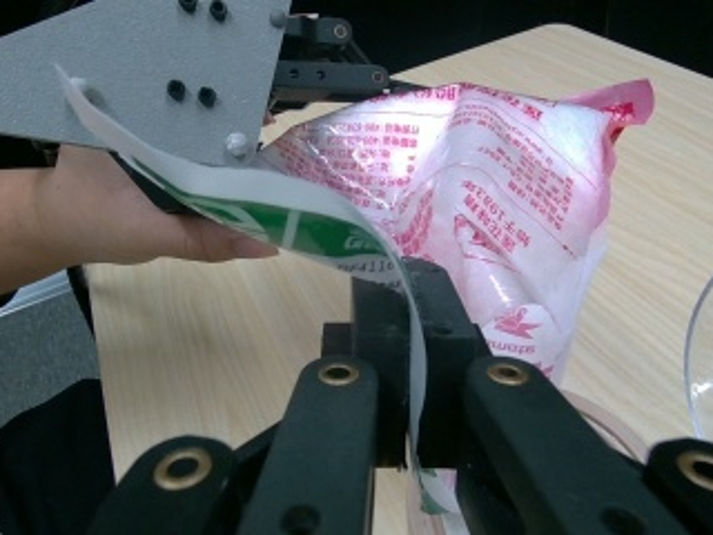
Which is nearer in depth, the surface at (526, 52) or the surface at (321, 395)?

The closer one is the surface at (321, 395).

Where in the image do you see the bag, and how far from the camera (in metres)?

(506, 179), 0.15 m

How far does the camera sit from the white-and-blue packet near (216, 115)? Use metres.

I can't find the white-and-blue packet in this picture.

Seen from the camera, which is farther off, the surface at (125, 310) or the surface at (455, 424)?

The surface at (125, 310) is the farther one.

